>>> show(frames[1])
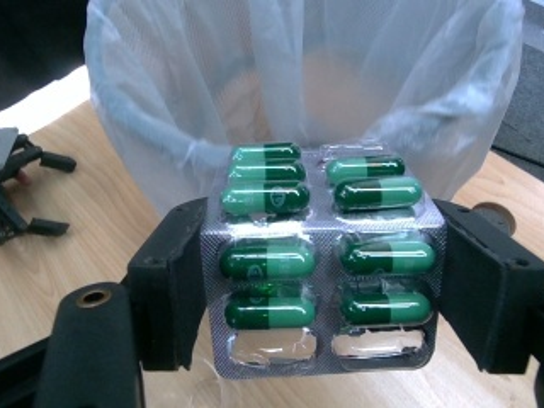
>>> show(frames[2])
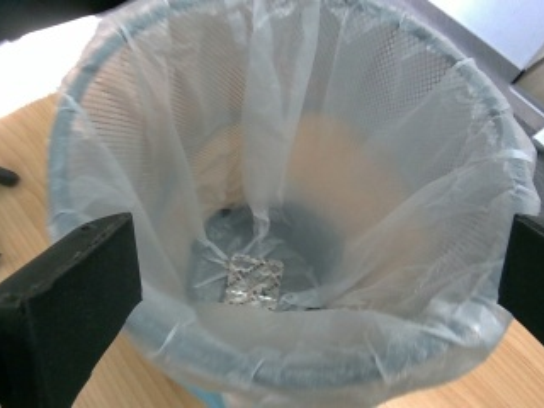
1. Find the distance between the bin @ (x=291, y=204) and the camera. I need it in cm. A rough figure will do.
40 centimeters
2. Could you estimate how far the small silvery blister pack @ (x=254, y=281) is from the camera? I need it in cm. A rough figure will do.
40 centimeters
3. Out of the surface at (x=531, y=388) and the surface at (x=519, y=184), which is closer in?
the surface at (x=519, y=184)
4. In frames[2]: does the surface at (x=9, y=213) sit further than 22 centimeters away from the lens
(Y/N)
Y
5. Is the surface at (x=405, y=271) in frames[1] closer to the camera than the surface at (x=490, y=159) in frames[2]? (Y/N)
Y
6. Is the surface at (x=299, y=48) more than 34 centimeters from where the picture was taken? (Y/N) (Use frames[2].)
N
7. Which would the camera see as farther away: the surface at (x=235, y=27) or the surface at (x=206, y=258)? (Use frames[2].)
the surface at (x=206, y=258)
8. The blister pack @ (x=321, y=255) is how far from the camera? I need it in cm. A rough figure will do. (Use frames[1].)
8 centimeters
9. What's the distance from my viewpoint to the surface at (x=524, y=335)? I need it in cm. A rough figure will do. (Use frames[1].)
7 centimeters
